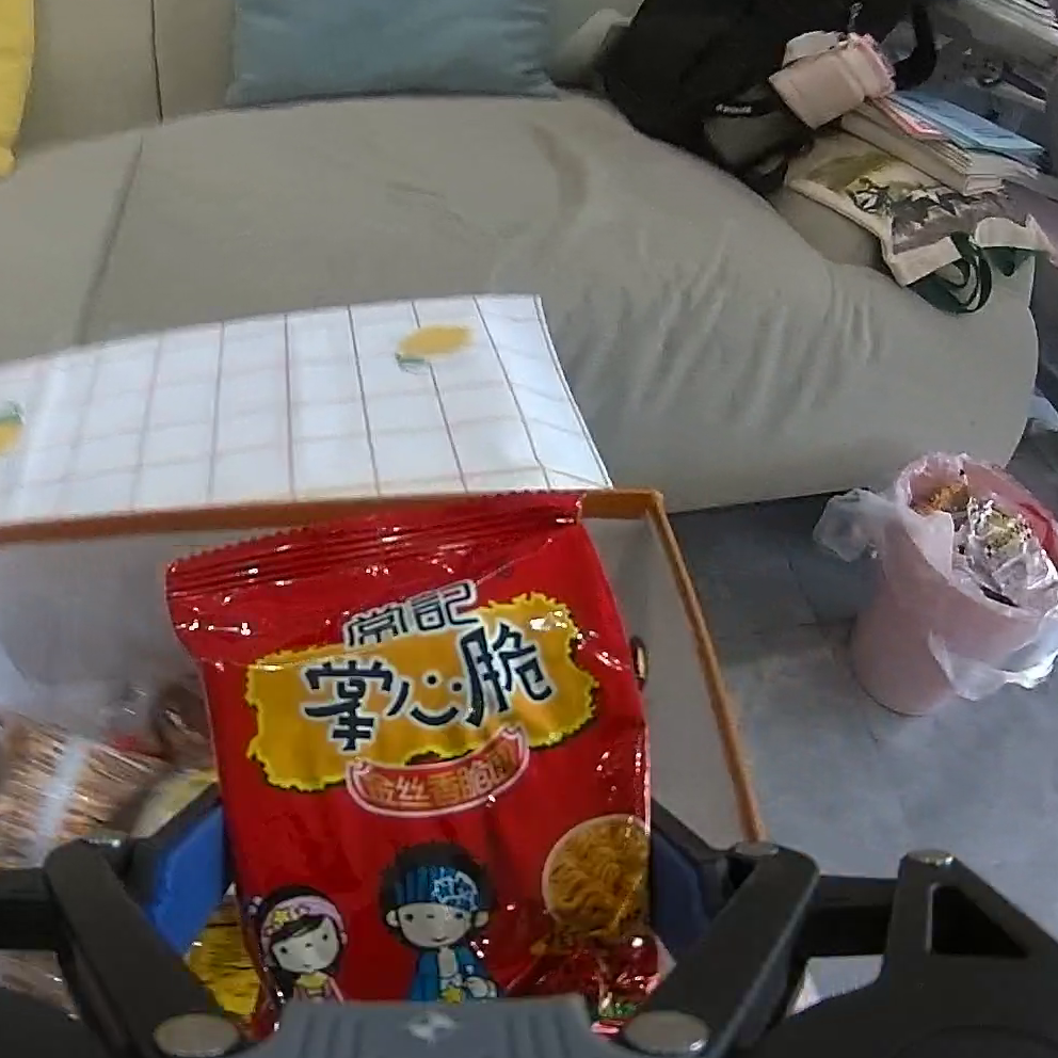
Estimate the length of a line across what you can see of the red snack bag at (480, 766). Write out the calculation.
True span: about 6.9 cm
Edges: (227, 820), (645, 732)
Apparent span = sqrt((645 - 227)^2 + (820 - 732)^2) = 427 px
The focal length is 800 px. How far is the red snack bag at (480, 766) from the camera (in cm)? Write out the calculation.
Depth = focal length * true span / apparent span = 800 * 6.9 / 427 = 12.9 cm
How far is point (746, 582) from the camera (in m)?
0.90
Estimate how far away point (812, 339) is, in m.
0.68
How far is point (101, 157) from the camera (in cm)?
83.5
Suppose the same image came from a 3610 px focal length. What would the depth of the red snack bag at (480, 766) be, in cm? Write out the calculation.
Depth = focal length * true span / apparent span = 3610 * 6.9 / 427 = 58.3 cm
